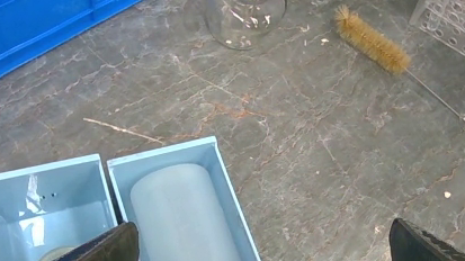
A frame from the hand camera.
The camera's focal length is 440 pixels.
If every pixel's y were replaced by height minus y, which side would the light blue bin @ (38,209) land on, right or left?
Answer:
Left
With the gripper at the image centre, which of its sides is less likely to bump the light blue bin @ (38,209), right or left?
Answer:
Right
